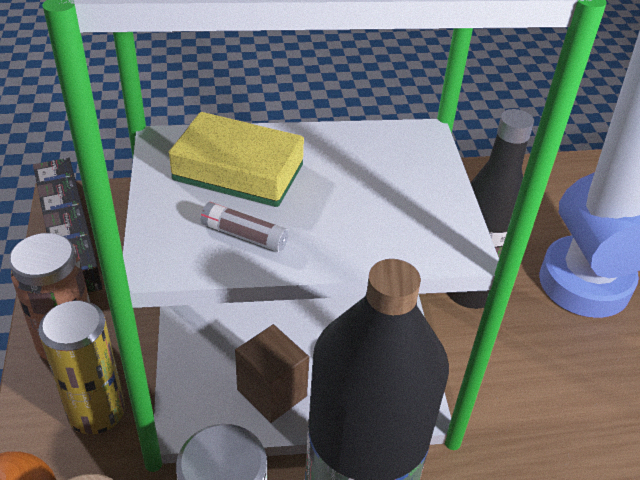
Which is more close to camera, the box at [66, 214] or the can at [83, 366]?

the can

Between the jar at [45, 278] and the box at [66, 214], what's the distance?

approximately 20.1 centimetres

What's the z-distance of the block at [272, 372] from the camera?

approximately 66.8 centimetres

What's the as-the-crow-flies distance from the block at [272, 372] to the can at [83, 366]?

approximately 15.9 centimetres

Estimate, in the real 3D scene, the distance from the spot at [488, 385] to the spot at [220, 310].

approximately 28.4 centimetres

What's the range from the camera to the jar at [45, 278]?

approximately 67.6 centimetres

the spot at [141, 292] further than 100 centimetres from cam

nope

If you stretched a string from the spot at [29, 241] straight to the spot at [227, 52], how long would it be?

approximately 193.1 centimetres

